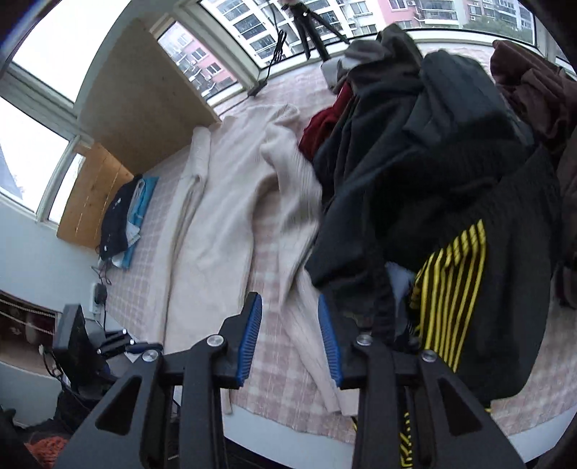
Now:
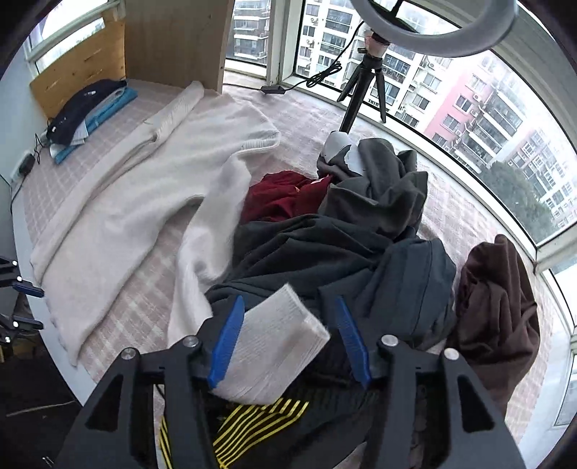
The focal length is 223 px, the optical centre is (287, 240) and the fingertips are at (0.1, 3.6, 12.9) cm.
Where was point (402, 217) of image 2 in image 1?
[410, 56]
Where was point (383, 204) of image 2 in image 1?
[387, 54]
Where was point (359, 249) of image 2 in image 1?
[405, 92]
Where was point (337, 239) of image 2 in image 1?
[383, 95]
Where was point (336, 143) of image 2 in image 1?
[330, 68]
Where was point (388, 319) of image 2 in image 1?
[467, 110]
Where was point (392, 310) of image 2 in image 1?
[463, 103]
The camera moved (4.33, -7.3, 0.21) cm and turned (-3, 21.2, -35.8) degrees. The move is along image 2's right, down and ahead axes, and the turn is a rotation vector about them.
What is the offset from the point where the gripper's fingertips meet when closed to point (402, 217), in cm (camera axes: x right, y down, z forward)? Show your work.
Same point in image 1: (410, 56)
Lens distortion: too large to triangulate
Depth ≈ 15.4 cm
Right of the camera ≈ 8.9 cm
Down from the camera ≈ -1.7 cm
From the fingertips = (right, down, depth) - fingertips = (8.9, -1.7, 15.4) - (0.1, 3.6, 12.9) = (8.8, -5.3, 2.5) cm
Between the fingers? no
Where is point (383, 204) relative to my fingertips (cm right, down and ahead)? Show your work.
Same point in image 1: (387, 54)
Lens distortion: too large to triangulate
Depth ≈ 15.9 cm
Right of the camera ≈ 7.4 cm
Down from the camera ≈ -2.8 cm
From the fingertips = (right, down, depth) - fingertips = (7.4, -2.8, 15.9) - (0.1, 3.6, 12.9) = (7.3, -6.4, 3.0) cm
Between the fingers? no
